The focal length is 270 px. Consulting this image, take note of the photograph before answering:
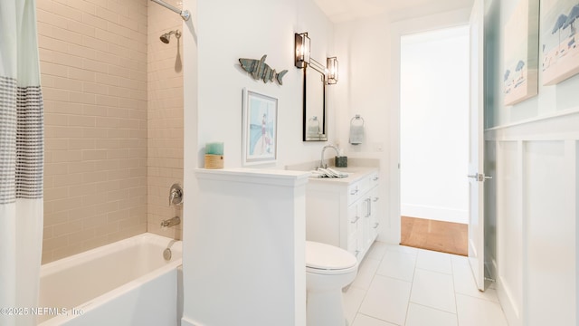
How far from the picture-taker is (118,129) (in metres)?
2.03

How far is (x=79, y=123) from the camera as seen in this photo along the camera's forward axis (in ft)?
5.93

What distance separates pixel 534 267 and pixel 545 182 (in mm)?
442

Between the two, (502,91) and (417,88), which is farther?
(417,88)

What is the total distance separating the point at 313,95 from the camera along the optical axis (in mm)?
2852

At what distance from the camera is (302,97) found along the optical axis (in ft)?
8.72

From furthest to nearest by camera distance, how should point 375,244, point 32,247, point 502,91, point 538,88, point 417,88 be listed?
point 417,88 → point 375,244 → point 502,91 → point 538,88 → point 32,247

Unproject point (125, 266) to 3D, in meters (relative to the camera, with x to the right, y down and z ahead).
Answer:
(-1.24, 0.78, 2.02)

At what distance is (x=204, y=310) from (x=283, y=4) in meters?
2.33

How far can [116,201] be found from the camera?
80.4 inches

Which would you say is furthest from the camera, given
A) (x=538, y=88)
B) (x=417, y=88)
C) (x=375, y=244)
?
(x=417, y=88)

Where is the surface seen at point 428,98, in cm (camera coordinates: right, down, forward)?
(216, -101, 416)

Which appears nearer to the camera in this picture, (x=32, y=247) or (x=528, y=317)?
(x=32, y=247)

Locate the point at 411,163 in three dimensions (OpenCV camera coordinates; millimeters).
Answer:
(1989, 7, 4375)

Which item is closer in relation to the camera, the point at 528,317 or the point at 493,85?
the point at 528,317

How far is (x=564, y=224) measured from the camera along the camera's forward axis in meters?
1.01

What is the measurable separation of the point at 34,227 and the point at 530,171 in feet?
7.36

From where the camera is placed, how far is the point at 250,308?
1310 mm

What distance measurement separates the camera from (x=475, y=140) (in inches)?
94.7

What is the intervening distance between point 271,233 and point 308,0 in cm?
254

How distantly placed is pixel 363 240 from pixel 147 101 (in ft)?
7.36

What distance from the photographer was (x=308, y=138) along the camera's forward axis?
2736 millimetres

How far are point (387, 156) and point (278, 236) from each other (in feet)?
7.74
